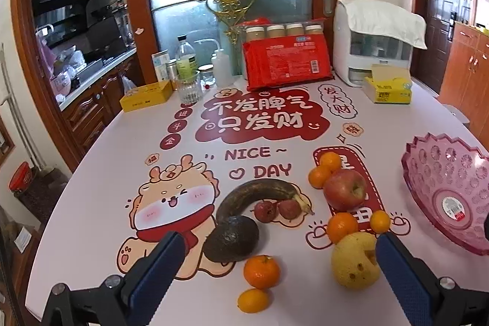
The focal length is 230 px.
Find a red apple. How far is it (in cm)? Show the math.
Pixel: (346, 187)
Edge pixels: (330, 205), (361, 175)
Size in the image = √((361 - 330)² + (205 - 175)²) = 43 px
Actual size ≈ 6.4 cm
Distance from the camera = focal length · actual size / size in the image = 230 · 6.4 / 43 = 34.2 cm
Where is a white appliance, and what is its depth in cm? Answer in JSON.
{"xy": [372, 30], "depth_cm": 52.8}
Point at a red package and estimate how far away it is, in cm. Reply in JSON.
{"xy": [286, 60], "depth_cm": 64.0}
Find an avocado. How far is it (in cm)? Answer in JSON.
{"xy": [233, 241], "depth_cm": 27.2}
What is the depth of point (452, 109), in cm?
126.5
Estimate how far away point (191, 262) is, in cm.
29.1
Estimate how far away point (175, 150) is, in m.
0.482
